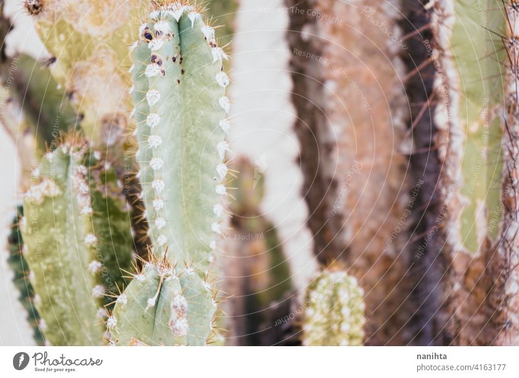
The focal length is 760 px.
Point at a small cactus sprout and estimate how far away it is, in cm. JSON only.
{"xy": [74, 243], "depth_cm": 71.1}
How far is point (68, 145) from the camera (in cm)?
71.2
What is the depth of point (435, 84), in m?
0.730
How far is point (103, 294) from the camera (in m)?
0.716
